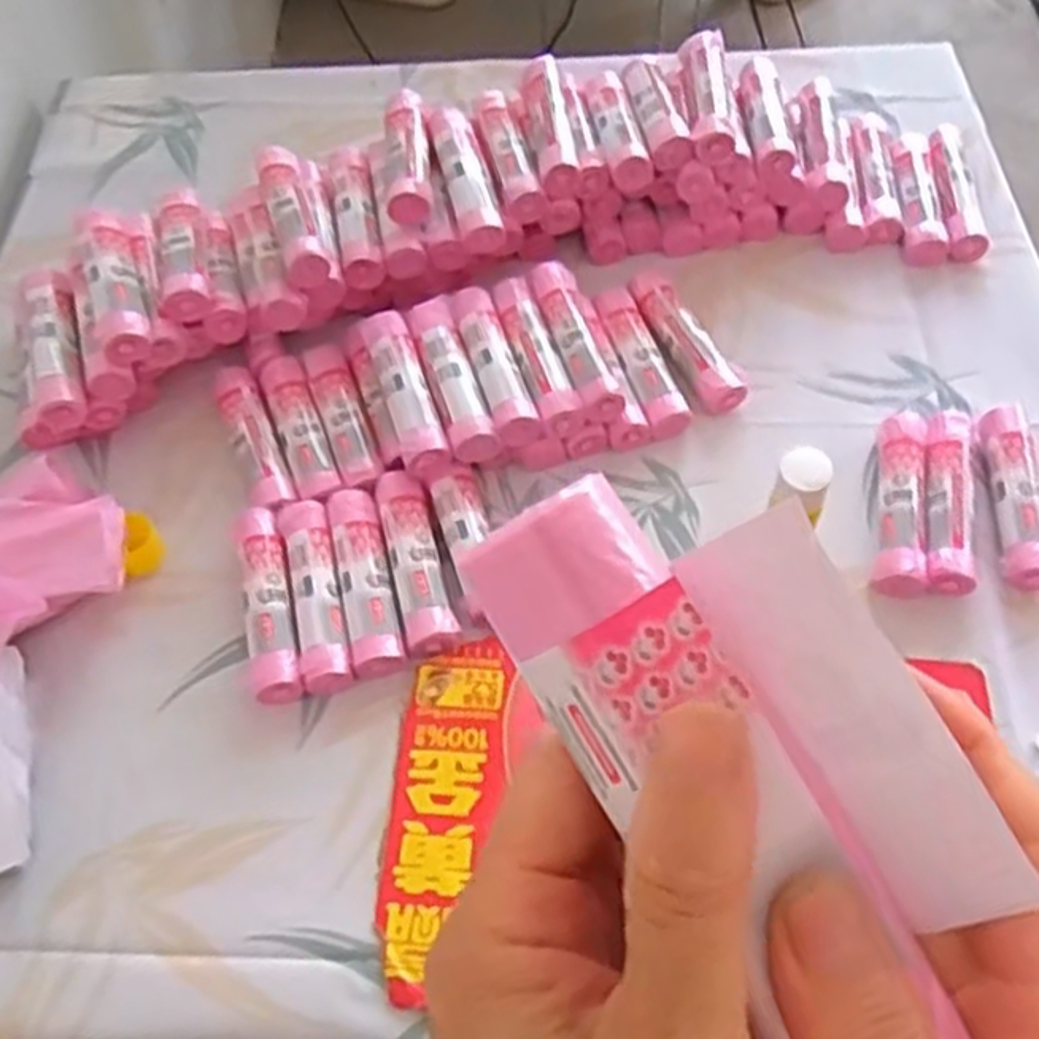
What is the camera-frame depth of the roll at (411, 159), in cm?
72.8
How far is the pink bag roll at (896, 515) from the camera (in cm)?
65.1
